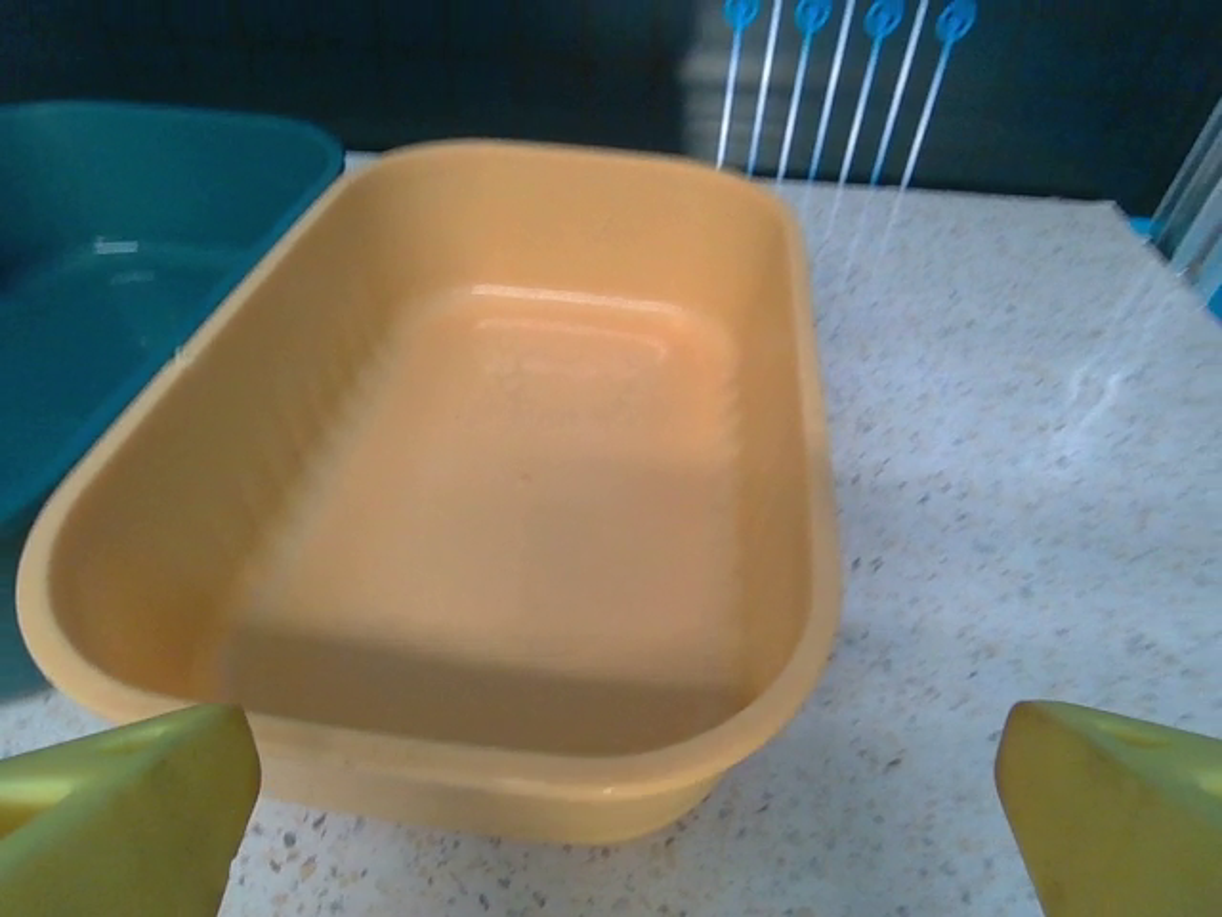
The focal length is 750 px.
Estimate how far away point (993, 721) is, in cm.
19.9
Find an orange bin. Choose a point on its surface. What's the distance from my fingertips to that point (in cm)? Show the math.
Where the fingertips would meet: at (624, 744), depth ≈ 9.3 cm
Orange bin: at (812, 480), depth ≈ 16.6 cm
Ahead = object depth − fingertip depth = 16.6 − 9.3 = 7.3 cm
Right of the fingertips ≈ 4.3 cm
Down from the fingertips ≈ -3.1 cm
Straight-line distance = √(ahead² + right² + down²) = √(7.3² + 4.3² + (-3.1)²) = 9.0 cm
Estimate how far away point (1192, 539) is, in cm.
24.8
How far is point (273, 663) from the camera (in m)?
0.198
